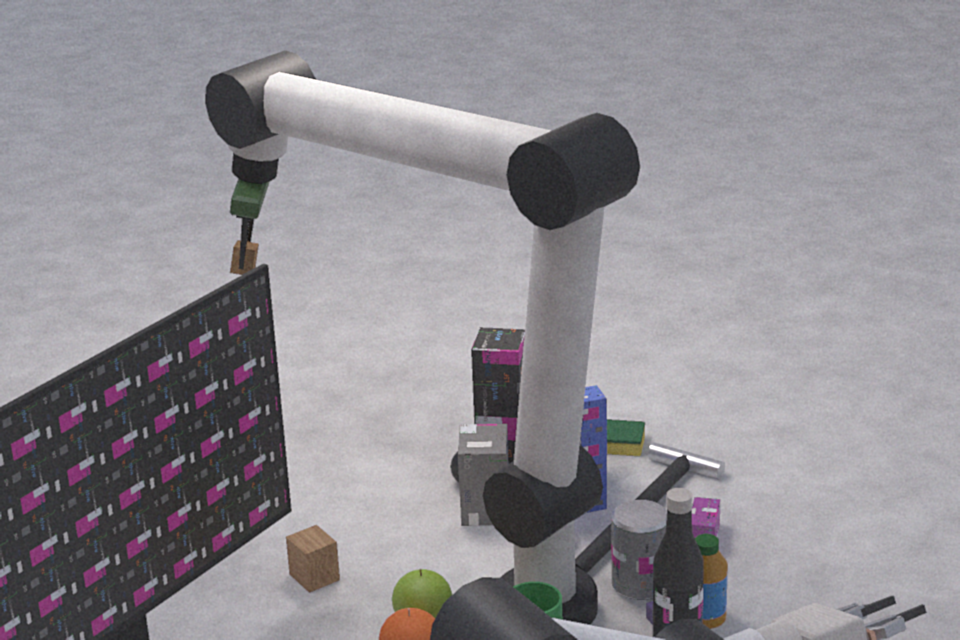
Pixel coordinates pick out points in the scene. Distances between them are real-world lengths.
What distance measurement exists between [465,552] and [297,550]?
0.233 metres

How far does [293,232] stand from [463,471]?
42.39 inches

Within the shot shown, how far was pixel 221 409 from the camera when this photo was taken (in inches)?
84.37

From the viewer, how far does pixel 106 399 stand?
1978 mm

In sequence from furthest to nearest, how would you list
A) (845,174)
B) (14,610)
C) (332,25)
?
1. (332,25)
2. (845,174)
3. (14,610)

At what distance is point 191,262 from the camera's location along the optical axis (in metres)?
3.327

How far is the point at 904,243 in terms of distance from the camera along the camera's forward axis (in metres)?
3.295

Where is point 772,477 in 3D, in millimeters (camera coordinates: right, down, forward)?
(417, 224, 2601)

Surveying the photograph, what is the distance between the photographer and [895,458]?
8.647 feet

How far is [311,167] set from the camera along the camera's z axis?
3.723m

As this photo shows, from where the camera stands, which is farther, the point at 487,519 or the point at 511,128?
the point at 487,519

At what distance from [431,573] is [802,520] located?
54.4cm

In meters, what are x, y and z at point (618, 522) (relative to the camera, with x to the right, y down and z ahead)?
(0.175, 0.257, 2.313)

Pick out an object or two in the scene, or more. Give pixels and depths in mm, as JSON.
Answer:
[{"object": "bottle", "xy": [677, 566], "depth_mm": 2154}]

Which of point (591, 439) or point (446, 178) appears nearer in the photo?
point (591, 439)

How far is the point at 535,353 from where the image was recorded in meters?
2.113

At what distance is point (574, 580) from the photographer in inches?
90.41

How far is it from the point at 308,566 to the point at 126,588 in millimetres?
341
